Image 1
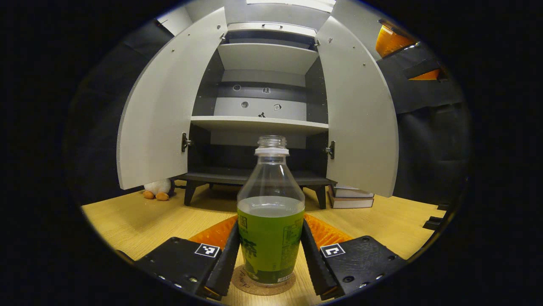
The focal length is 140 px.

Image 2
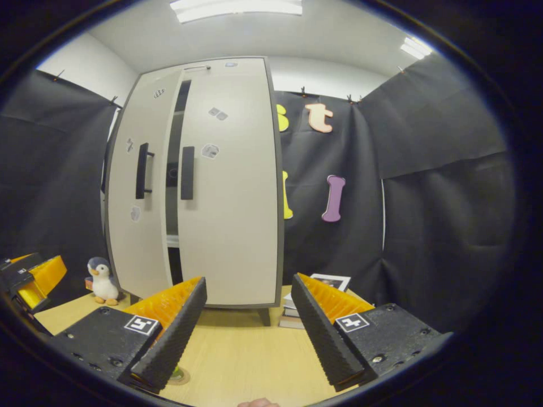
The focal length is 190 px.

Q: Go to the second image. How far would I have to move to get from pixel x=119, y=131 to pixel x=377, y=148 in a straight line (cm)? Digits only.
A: 131.3
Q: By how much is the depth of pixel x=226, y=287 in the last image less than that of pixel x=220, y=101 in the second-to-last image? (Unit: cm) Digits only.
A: 20.0
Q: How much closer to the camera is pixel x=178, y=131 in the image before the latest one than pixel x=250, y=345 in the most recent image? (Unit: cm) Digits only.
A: 7.6
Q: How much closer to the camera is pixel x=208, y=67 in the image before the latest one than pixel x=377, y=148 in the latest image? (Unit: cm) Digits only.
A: 58.3
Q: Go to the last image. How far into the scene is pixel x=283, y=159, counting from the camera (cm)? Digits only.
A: 94.5
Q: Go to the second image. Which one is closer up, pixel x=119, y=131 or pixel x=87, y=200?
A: pixel x=119, y=131
